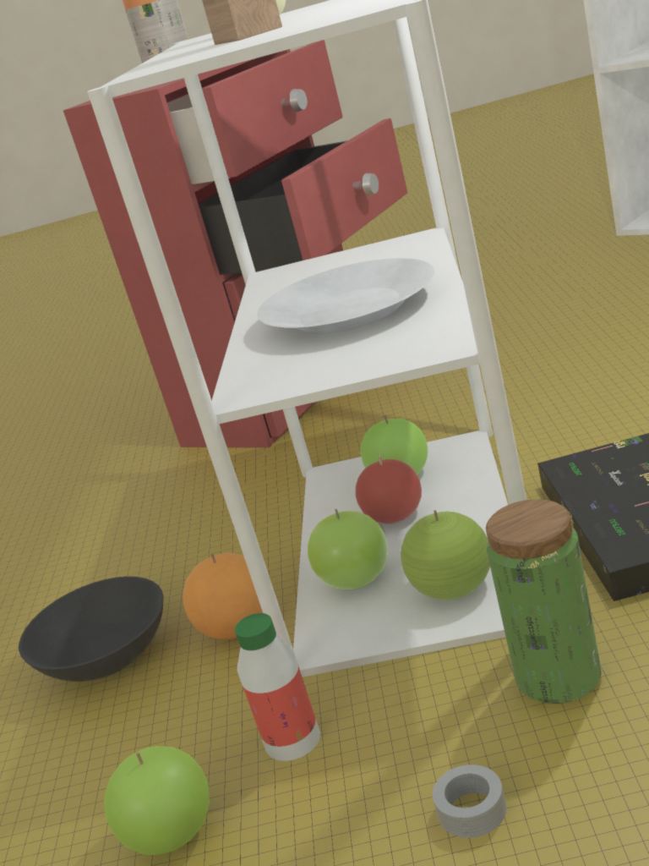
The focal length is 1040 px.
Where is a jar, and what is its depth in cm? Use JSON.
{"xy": [543, 600], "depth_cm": 76.0}
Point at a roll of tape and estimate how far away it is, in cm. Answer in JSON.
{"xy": [477, 814], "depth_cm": 70.4}
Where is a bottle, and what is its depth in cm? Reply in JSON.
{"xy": [275, 689], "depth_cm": 79.9}
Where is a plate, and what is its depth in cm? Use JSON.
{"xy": [346, 295], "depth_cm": 99.2}
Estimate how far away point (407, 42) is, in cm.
105.9
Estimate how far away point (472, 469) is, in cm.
116.5
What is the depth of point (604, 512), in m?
0.974
